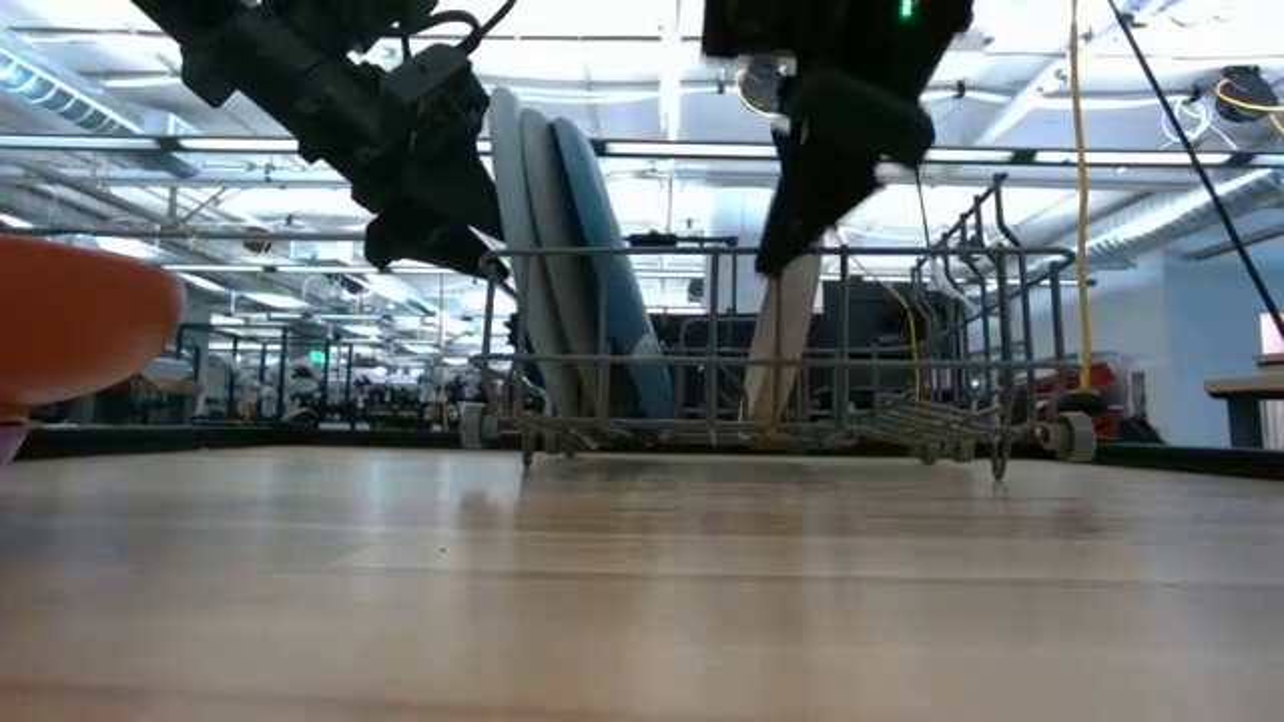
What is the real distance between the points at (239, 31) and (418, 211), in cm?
13.6
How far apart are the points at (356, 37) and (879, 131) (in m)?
0.347
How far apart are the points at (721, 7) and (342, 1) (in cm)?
24.2
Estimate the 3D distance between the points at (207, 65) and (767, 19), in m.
0.323
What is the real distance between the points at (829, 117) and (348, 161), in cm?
28.6
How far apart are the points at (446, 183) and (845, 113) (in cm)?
23.0
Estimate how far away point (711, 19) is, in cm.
29.7
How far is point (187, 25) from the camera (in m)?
0.386
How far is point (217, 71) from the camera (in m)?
0.387
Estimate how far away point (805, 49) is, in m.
0.290
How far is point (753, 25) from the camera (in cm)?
27.9
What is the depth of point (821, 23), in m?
0.285
